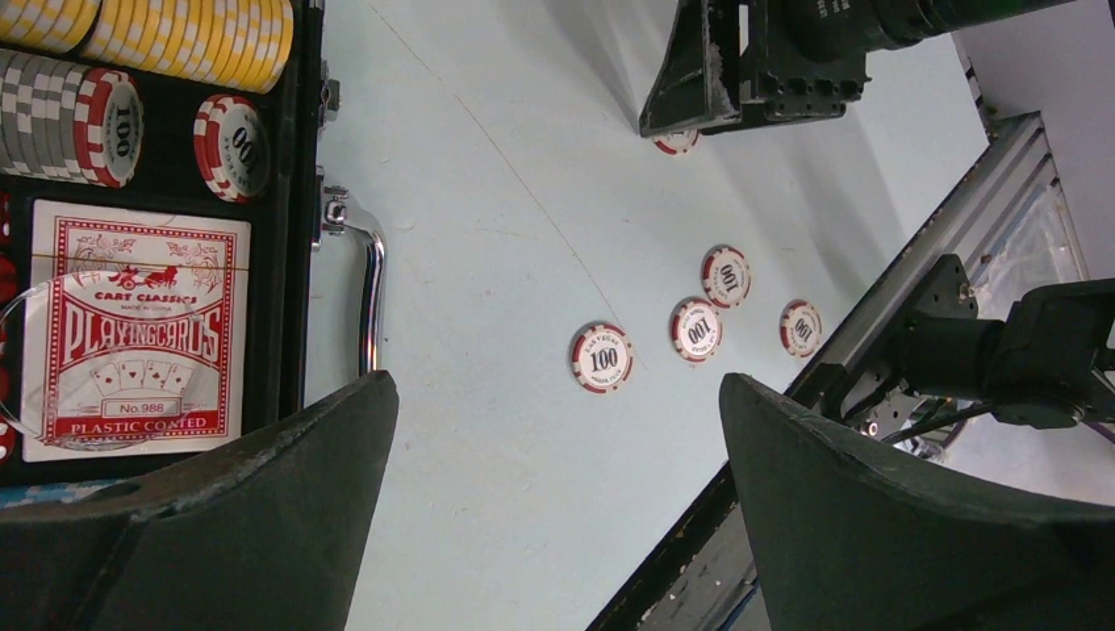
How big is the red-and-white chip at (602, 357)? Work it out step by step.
Real size ≈ 4.1 cm
Edges: (602, 324), (602, 393)
Size in the image = 393 - 324 = 69 px
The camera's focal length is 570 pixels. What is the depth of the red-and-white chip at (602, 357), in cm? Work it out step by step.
Depth = focal length × real size / size in the image = 570 × 4.1 / 69 = 33.9 cm
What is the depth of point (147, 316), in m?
0.20
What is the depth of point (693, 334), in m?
0.36
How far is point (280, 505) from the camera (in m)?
0.09
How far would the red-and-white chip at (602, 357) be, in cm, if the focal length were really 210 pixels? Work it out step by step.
Depth = focal length × real size / size in the image = 210 × 4.1 / 69 = 12.5 cm
